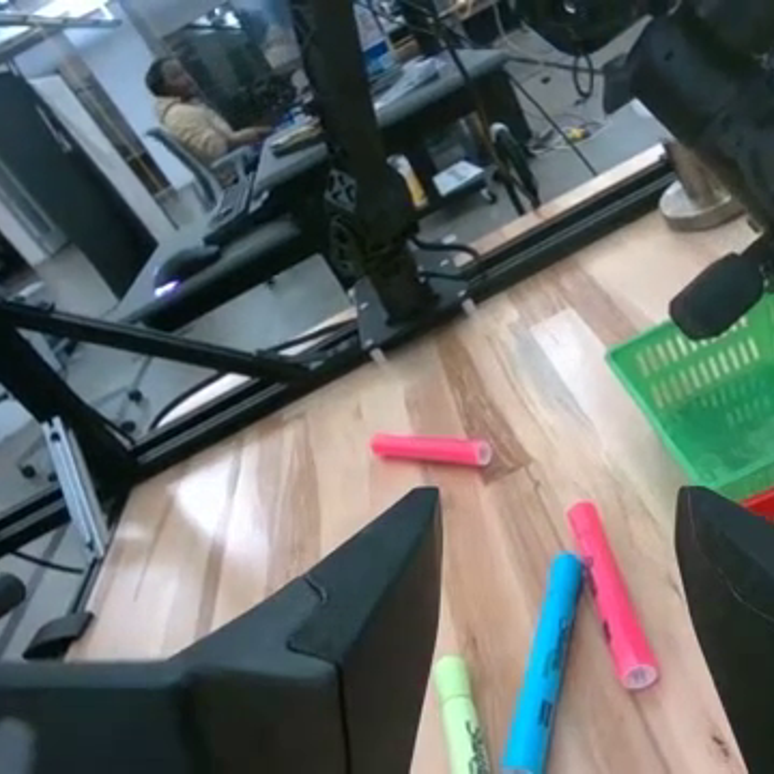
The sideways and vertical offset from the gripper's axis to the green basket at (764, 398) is 15.9 cm to the right and 10.3 cm down.
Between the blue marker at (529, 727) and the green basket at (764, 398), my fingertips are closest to the blue marker.
